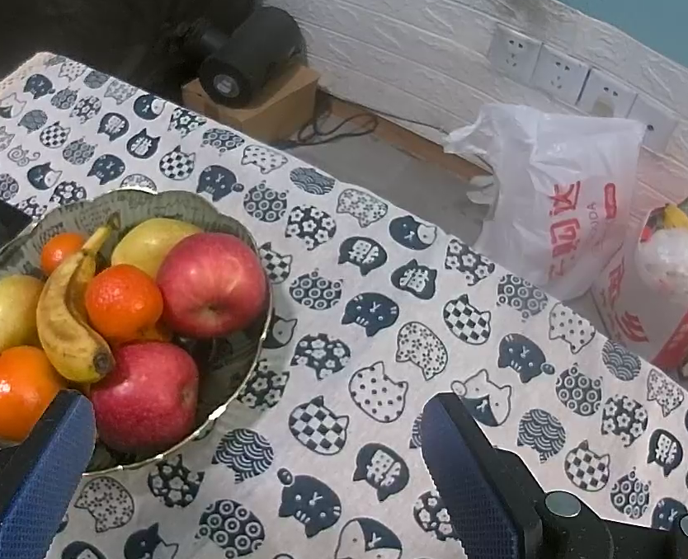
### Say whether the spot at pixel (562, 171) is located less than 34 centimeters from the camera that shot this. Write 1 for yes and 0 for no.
0

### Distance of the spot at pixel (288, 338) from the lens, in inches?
Roughly 14.5 inches.

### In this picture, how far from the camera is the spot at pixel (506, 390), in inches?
The depth is 14.1 inches.

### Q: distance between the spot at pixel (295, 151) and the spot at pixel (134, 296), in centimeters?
Around 77.8 centimeters, point to point.

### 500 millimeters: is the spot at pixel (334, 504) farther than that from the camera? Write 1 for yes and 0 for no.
0

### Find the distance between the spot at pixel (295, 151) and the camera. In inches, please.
It's roughly 39.6 inches from the lens.

